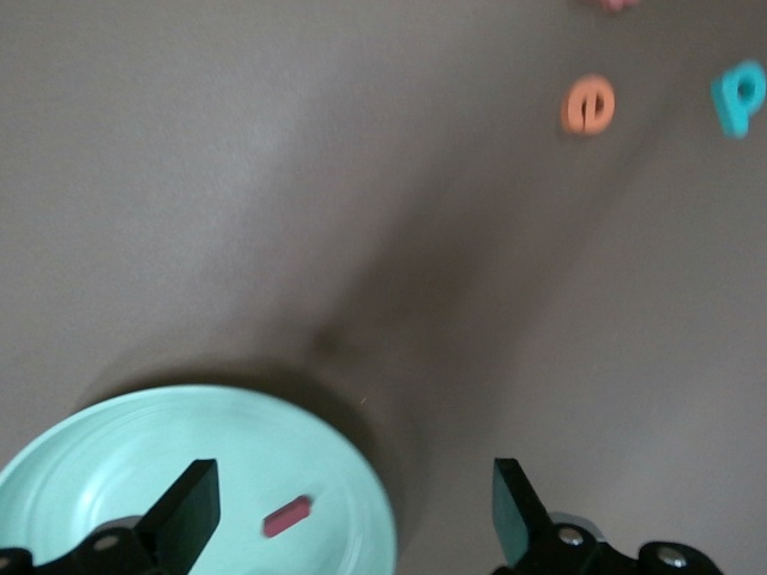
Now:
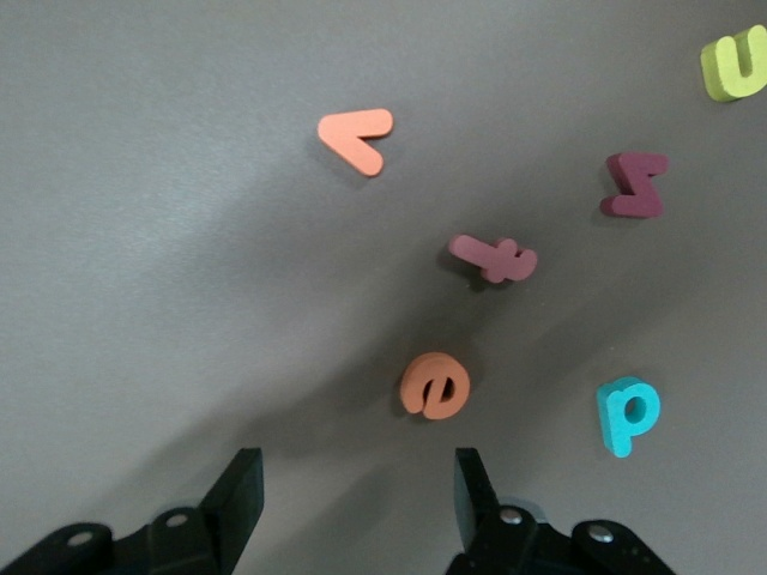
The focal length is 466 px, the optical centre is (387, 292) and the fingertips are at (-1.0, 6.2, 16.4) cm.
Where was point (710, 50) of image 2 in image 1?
out of view
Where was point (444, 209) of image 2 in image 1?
out of view
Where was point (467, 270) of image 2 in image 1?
[591, 5]
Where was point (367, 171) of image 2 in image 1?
out of view
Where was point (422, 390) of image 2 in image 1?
[580, 111]
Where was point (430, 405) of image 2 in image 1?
[588, 122]
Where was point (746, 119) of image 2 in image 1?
out of view
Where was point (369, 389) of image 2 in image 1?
[540, 122]
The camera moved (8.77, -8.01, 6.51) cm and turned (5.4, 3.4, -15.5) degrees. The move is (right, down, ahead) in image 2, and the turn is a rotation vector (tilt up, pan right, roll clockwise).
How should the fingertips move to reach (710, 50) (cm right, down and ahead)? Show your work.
Same point in image 1: out of view, so can't triangulate
Depth by eye ≈ 18.0 cm
Right of the camera ≈ 12.6 cm
Down from the camera ≈ -9.5 cm
Offset = (right, down, depth) - fingertips = (12.6, -9.5, 18.0) - (-1.0, 6.2, 16.4) = (13.6, -15.7, 1.6) cm
Would the fingertips close on that exact spot? no
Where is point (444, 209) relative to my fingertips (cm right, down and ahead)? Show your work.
Same point in image 1: out of view, so can't triangulate
Depth by eye ≈ 17.5 cm
Right of the camera = (x - centre x) · depth / focal length = (444 - 387) · 17.5 / 466 = 2.1 cm
Down from the camera = (y - centre y) · depth / focal length = (209 - 292) · 17.5 / 466 = -3.1 cm
Offset = (right, down, depth) - fingertips = (2.1, -3.1, 17.5) - (-1.0, 6.2, 16.4) = (3.1, -9.3, 1.1) cm
Would the fingertips close on that exact spot? no
